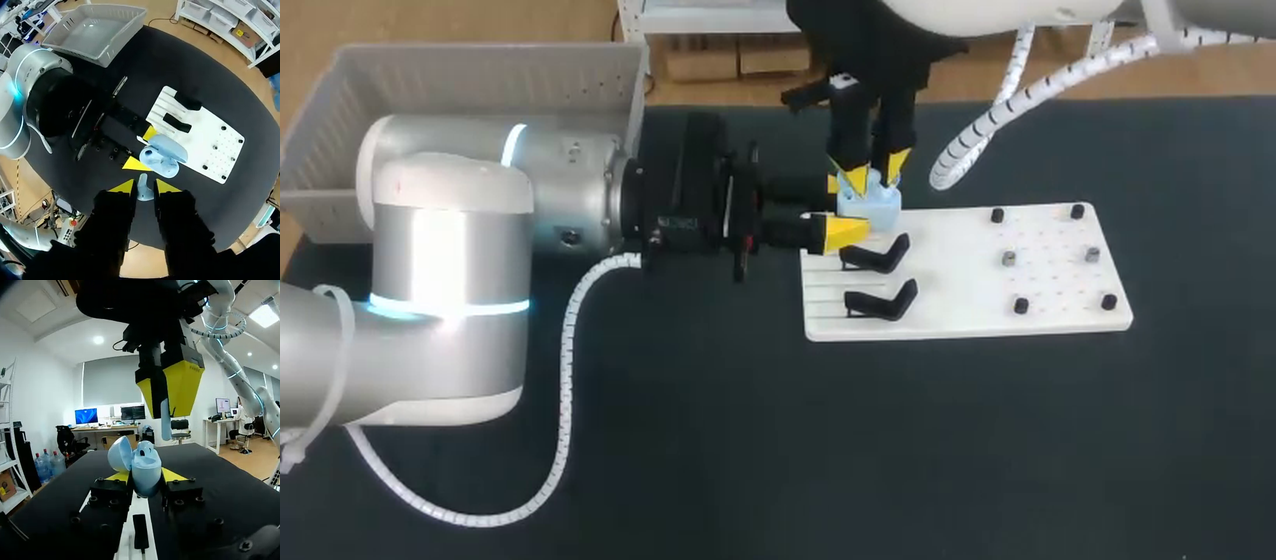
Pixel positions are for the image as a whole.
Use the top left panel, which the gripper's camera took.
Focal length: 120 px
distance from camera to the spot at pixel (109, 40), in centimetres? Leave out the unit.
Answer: 30.3
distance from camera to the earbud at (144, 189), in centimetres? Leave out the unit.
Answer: 9.9
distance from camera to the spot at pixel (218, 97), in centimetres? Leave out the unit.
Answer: 28.7
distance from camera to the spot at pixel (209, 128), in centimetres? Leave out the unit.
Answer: 28.9
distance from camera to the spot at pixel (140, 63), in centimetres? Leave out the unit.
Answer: 29.9
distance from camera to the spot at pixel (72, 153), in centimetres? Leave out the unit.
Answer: 32.6
